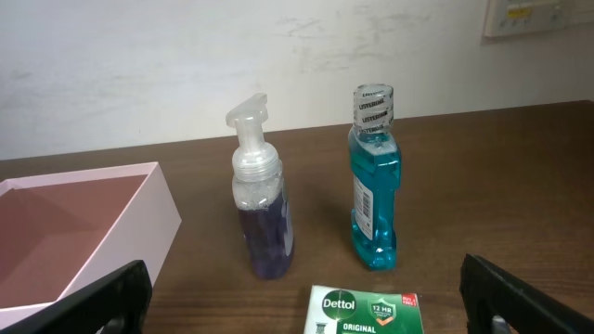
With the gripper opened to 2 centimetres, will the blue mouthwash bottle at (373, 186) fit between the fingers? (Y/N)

N

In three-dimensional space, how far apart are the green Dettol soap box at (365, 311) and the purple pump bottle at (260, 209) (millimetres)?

115 millimetres

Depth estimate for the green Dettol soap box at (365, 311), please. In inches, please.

9.1 inches

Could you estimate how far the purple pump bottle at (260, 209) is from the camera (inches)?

10.1 inches

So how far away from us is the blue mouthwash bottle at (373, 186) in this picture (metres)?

0.244 metres

